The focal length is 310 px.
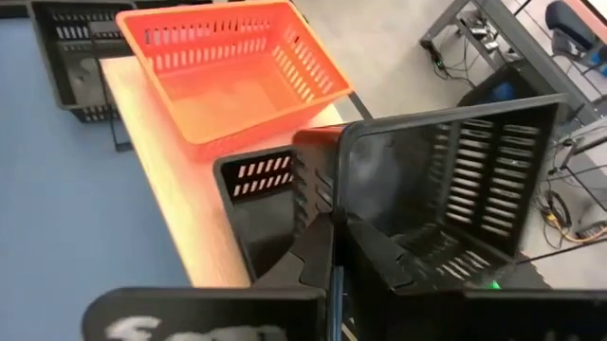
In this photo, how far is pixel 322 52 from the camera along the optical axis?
0.905ft

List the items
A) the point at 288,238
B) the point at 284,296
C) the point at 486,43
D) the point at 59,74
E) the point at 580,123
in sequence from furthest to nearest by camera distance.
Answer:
the point at 486,43
the point at 580,123
the point at 59,74
the point at 288,238
the point at 284,296

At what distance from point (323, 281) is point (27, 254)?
35.9 cm

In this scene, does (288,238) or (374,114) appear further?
(374,114)

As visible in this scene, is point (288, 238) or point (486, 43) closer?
point (288, 238)

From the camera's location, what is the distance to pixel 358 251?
3.10 inches

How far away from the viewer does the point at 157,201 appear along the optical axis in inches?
8.77

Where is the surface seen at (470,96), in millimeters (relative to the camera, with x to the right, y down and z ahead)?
(1164, -535, 2155)

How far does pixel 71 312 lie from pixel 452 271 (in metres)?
0.333

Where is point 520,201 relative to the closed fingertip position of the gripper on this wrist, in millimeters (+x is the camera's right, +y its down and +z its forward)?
(102, -3, 51)

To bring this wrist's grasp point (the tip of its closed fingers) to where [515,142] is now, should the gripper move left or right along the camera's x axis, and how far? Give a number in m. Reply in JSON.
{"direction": "right", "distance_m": 0.098}

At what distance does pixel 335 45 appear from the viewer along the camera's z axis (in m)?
2.038

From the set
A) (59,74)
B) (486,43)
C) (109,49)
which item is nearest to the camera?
(59,74)

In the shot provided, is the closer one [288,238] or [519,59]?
[288,238]

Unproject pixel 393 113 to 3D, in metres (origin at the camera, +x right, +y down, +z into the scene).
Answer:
(0.557, -0.375, 1.963)

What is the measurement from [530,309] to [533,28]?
10.623 feet

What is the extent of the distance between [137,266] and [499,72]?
2.274 metres

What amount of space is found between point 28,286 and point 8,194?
0.096 m

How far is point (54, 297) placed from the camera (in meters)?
0.286

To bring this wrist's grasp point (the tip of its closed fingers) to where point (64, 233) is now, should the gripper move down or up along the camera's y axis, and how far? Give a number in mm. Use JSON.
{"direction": "down", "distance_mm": 44}

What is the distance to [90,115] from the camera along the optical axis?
348 mm

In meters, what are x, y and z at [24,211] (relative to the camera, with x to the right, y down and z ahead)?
(-0.281, 0.040, 0.304)

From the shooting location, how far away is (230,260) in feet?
0.732

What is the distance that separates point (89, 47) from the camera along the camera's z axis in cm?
40.3

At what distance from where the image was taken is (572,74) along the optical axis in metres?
2.081

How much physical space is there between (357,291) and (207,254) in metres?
0.163

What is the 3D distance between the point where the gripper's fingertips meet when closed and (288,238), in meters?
0.121
